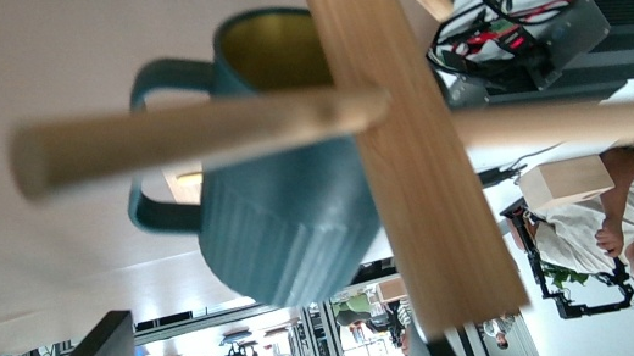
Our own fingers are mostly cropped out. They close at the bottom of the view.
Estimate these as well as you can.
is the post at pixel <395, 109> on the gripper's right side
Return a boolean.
True
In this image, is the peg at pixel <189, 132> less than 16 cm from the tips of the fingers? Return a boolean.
True
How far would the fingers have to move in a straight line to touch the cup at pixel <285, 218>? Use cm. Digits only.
4.4
